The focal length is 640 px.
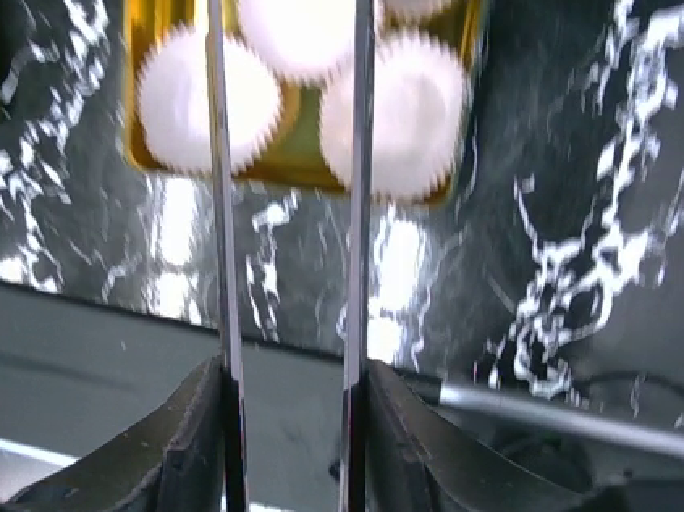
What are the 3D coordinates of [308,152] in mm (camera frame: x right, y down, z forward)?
(-18, -54, 335)

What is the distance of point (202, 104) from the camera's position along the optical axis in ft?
1.100

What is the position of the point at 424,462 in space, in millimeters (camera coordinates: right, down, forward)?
(11, 28, 85)

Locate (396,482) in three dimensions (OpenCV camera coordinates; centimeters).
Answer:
(0.8, 3.2, 8.8)

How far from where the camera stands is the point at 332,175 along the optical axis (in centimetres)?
33.7

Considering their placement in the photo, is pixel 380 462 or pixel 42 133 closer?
pixel 380 462

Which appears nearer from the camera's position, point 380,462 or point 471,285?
point 380,462

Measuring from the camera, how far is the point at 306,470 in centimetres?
41.6

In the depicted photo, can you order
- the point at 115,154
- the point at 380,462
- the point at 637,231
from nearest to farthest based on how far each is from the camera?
the point at 380,462 < the point at 637,231 < the point at 115,154

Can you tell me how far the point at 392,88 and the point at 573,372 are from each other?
0.197 meters

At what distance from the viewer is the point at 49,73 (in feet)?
1.213

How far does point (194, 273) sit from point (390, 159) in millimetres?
146

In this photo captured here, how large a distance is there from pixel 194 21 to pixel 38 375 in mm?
264

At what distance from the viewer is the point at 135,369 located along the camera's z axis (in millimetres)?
414

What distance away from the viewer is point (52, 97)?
0.373m

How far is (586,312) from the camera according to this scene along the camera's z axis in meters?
0.368

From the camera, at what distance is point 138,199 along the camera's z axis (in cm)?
38.4

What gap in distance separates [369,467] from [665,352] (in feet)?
0.995

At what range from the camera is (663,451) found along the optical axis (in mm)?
383

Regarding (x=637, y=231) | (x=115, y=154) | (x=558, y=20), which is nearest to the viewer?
(x=558, y=20)

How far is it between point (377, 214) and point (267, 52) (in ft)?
0.354

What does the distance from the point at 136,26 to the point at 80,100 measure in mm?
82

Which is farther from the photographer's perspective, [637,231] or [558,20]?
[637,231]
